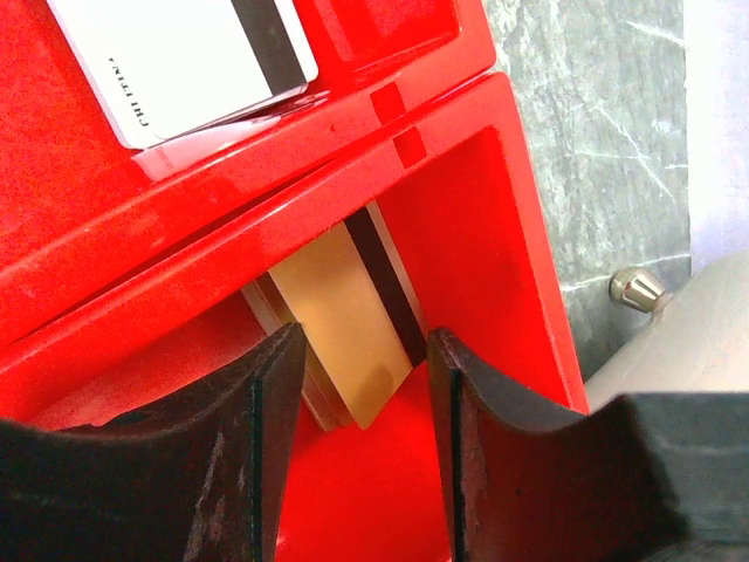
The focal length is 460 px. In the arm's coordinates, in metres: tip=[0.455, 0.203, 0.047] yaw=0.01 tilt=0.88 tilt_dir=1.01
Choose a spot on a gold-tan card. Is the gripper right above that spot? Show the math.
Gold-tan card: at (339, 316)
Spot straight below the gripper: (339, 314)
Offset right in the picture ≈ 0.000 m
Offset up in the picture ≈ -0.001 m
Picture right, in the arm's axes = (cos(yaw), sin(yaw)) = (cos(0.01), sin(0.01)) = (1.000, 0.010)
Picture up, in the arm's axes = (-sin(yaw), cos(yaw)) = (-0.010, 1.000)
Move = offset right · picture right + offset up · picture up = 0.000 · (1.000, 0.010) + (-0.001) · (-0.010, 1.000) = (0.000, -0.001) m
New position = tip + move = (0.455, 0.203) + (0.000, -0.001) = (0.455, 0.202) m
Distance to move = √(0.000² + (-0.001)²) = 0.001 m
Lined up (within 0.02 m)? 0.001 < 0.02, so yes
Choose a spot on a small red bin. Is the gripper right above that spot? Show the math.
Small red bin: at (492, 211)
Spot straight below the gripper: (339, 314)
Offset right in the picture ≈ 0.019 m
Offset up in the picture ≈ 0.039 m
Picture right, in the arm's axes = (cos(yaw), sin(yaw)) = (cos(0.01), sin(0.01)) = (1.000, 0.010)
Picture up, in the arm's axes = (-sin(yaw), cos(yaw)) = (-0.010, 1.000)
Move = offset right · picture right + offset up · picture up = 0.019 · (1.000, 0.010) + 0.039 · (-0.010, 1.000) = (0.019, 0.039) m
New position = tip + move = (0.455, 0.203) + (0.019, 0.039) = (0.474, 0.242) m
Distance to move = √(0.019² + 0.039²) = 0.043 m
Lined up (within 0.02 m)? 0.043 ≥ 0.02, so no
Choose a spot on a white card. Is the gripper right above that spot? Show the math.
White card: at (187, 59)
Spot straight below the gripper: (339, 314)
Offset right in the picture ≈ -0.049 m
Offset up in the picture ≈ 0.079 m
Picture right, in the arm's axes = (cos(yaw), sin(yaw)) = (cos(0.01), sin(0.01)) = (1.000, 0.010)
Picture up, in the arm's axes = (-sin(yaw), cos(yaw)) = (-0.010, 1.000)
Move = offset right · picture right + offset up · picture up = -0.049 · (1.000, 0.010) + 0.079 · (-0.010, 1.000) = (-0.050, 0.079) m
New position = tip + move = (0.455, 0.203) + (-0.050, 0.079) = (0.405, 0.282) m
Distance to move = √((-0.050)² + 0.079²) = 0.093 m
Lined up (within 0.02 m)? 0.093 ≥ 0.02, so no
